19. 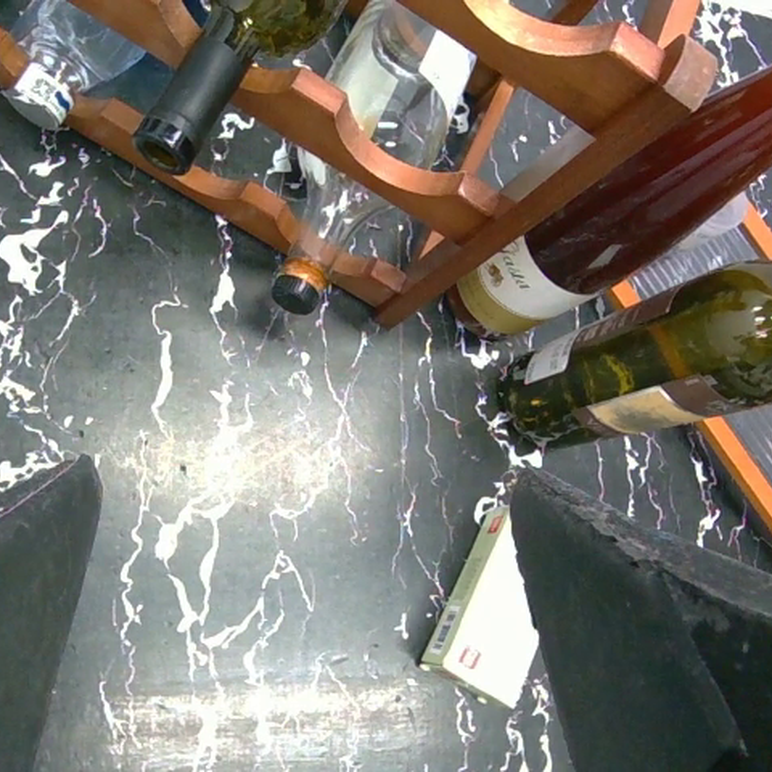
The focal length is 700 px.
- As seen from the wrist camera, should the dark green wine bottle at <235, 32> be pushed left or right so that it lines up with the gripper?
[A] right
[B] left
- A
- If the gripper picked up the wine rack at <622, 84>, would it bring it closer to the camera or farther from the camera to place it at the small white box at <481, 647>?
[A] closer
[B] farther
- B
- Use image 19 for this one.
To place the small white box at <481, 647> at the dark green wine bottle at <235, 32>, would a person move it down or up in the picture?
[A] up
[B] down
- A
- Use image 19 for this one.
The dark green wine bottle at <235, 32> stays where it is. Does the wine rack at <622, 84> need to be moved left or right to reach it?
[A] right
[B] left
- B
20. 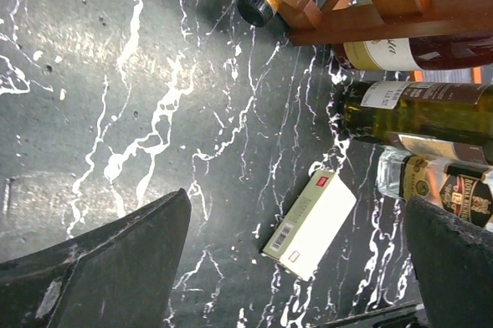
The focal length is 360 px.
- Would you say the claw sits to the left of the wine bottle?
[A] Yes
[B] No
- A
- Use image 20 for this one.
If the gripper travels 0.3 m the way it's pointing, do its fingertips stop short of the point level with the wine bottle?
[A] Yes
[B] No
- B
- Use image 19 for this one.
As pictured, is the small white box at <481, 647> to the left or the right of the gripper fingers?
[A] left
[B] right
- B
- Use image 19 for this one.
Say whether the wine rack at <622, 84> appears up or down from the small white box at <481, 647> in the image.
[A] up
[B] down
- A
